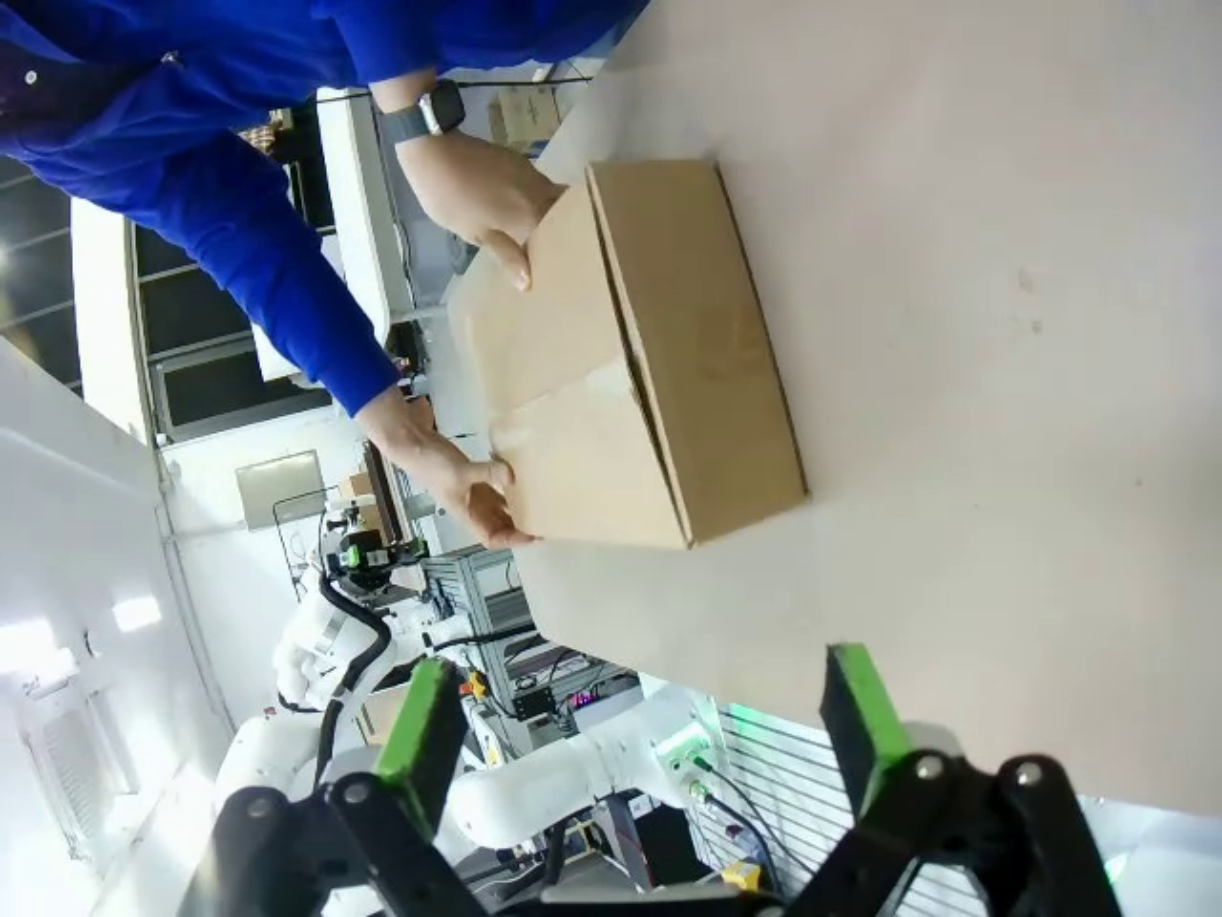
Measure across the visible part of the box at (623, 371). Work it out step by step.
True size ~ 24.7 cm
Opposite edges: (569, 189), (677, 548)
Size in pixels = sqrt((677 - 569)**2 + (548 - 189)**2) = 375 px
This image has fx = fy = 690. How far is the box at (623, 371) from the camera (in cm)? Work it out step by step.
Distance = focal length * true size / size in pixels = 690 * 24.7 / 375 = 45.4 cm
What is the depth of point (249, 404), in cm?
529.1
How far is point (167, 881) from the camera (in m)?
2.452
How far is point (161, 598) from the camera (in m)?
4.323
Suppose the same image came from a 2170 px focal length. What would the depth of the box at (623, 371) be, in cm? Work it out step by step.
Distance = focal length * true size / size in pixels = 2170 * 24.7 / 375 = 142.9 cm
